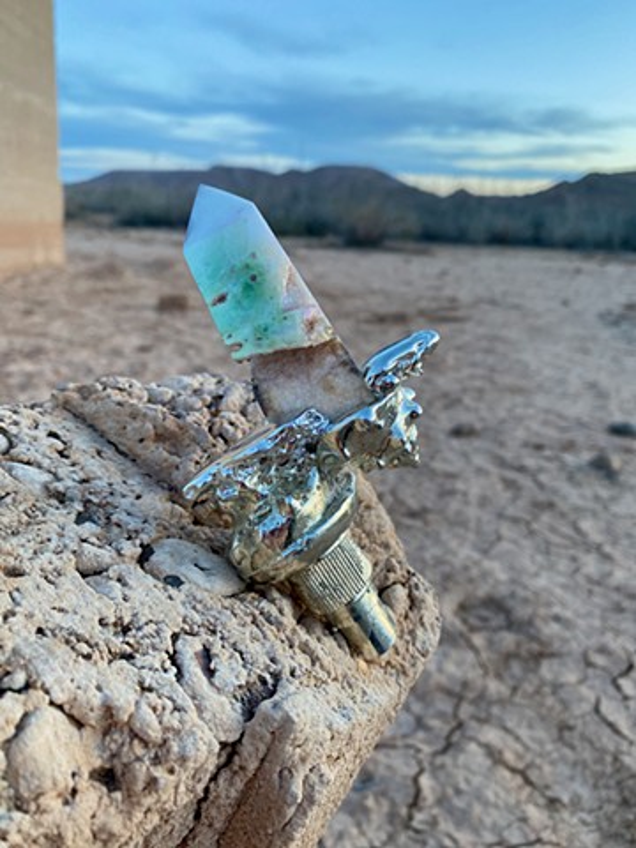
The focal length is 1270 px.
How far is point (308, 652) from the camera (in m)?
0.296
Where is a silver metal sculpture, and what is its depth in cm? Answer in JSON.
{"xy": [322, 497], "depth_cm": 29.1}
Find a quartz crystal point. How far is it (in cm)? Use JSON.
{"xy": [269, 311], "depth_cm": 28.7}
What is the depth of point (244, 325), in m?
0.289
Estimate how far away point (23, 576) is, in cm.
27.2
